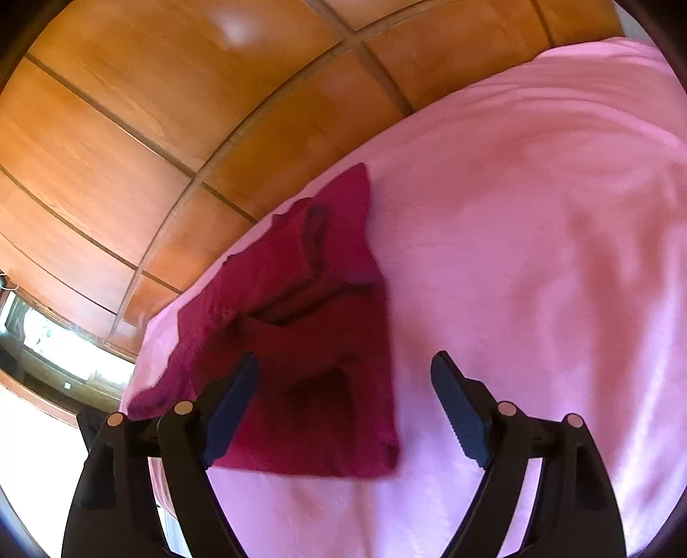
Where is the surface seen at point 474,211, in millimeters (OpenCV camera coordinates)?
(113, -66, 201)

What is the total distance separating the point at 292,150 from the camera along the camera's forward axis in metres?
0.445

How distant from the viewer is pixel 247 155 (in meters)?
0.436

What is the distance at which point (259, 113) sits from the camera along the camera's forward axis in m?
0.370

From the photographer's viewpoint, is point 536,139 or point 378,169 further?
point 378,169

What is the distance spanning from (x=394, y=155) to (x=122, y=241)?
2.319 feet

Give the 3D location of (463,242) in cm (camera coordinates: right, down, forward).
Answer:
(9.5, -3.6, 19.1)

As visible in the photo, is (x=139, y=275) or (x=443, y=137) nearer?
(x=443, y=137)

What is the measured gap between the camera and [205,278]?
641 millimetres

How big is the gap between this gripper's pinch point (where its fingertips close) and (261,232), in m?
0.445

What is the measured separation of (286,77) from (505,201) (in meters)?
0.373

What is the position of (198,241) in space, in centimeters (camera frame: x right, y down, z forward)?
(-36.3, -11.8, 59.2)

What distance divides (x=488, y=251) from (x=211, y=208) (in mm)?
552

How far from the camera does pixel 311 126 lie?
0.409 meters

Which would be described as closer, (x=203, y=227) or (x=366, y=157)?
(x=366, y=157)

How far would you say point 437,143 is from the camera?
0.292 m

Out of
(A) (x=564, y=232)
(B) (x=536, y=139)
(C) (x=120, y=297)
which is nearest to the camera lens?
(A) (x=564, y=232)

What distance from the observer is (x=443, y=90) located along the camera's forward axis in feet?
1.159

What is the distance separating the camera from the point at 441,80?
0.336m

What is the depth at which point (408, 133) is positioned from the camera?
0.351m

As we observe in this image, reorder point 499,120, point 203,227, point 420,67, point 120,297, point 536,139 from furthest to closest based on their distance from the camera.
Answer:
point 120,297
point 203,227
point 420,67
point 499,120
point 536,139

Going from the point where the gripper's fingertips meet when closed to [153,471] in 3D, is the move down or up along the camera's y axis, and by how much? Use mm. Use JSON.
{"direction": "down", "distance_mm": 328}

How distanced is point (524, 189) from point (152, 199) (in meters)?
0.662

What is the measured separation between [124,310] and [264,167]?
85.4cm

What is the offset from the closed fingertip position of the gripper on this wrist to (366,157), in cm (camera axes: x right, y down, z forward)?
(3.9, -24.8, 26.4)

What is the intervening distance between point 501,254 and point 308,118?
39.4 centimetres

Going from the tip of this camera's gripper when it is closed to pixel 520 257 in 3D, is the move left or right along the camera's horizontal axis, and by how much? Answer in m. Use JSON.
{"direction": "right", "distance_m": 0.127}
